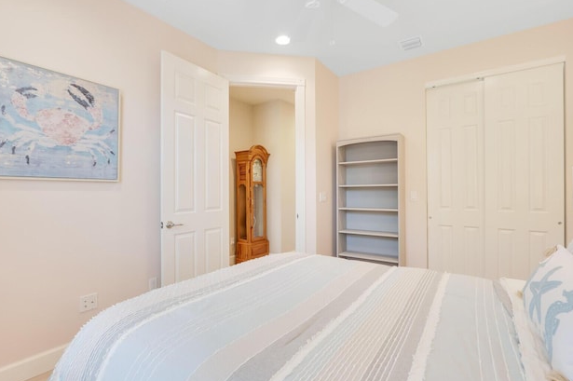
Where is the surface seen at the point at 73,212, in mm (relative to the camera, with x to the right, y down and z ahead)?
(-1455, 151, 1923)

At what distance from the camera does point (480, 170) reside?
2815 millimetres

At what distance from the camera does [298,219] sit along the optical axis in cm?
312

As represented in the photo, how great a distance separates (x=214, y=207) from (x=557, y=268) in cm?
240

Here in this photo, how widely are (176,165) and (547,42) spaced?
11.4ft

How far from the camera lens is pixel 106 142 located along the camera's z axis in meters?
2.08

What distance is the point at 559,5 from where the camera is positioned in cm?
225

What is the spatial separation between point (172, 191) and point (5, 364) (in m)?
1.42

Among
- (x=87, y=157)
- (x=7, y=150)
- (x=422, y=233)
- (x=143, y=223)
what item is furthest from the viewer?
(x=422, y=233)

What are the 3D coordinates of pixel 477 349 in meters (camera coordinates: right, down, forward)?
(0.55, 0.46, 0.82)

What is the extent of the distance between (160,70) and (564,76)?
3488 mm

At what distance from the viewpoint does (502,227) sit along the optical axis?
2709 millimetres

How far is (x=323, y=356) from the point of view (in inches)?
31.2

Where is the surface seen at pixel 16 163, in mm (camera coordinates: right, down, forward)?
(-1613, -163, 1679)

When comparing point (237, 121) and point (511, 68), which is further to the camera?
point (237, 121)

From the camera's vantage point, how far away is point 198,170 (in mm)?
2600

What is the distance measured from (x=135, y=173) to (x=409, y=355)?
2231 mm

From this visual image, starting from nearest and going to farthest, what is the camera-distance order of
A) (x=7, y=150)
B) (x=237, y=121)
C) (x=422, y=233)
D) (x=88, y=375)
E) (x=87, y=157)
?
1. (x=88, y=375)
2. (x=7, y=150)
3. (x=87, y=157)
4. (x=422, y=233)
5. (x=237, y=121)

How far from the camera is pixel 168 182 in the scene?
2350mm

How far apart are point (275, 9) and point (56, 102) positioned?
1703mm

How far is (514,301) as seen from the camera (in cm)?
117

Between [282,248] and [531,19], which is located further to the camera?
[282,248]

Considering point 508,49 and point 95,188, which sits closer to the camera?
point 95,188
